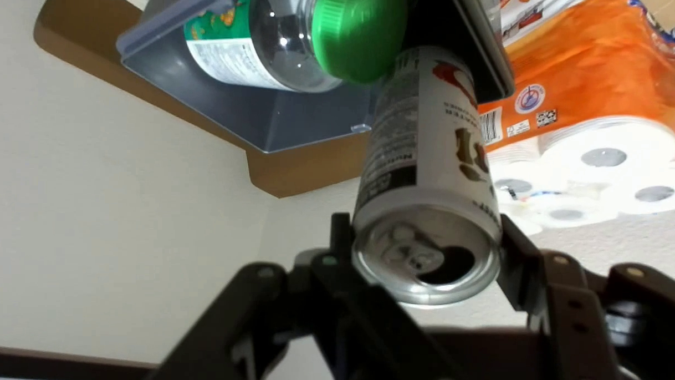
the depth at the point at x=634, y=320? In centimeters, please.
I'd estimate 11.3 cm.

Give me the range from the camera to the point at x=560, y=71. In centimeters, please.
41.9 cm from the camera.

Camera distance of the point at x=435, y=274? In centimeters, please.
15.2 cm.

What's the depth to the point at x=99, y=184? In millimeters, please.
Looks like 1043 mm.

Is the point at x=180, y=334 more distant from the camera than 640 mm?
yes

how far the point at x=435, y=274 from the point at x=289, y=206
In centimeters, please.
About 113.8 cm apart.

